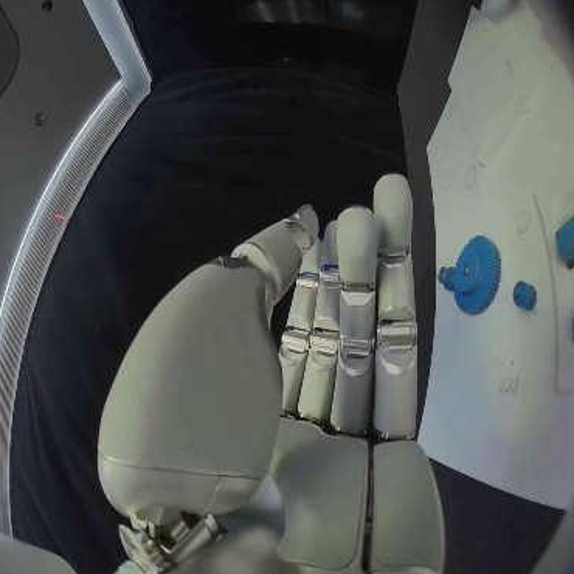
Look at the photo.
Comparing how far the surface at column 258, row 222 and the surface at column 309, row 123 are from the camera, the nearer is the surface at column 258, row 222.
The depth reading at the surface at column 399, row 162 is 71.5cm.
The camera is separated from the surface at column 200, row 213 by 70.3cm.
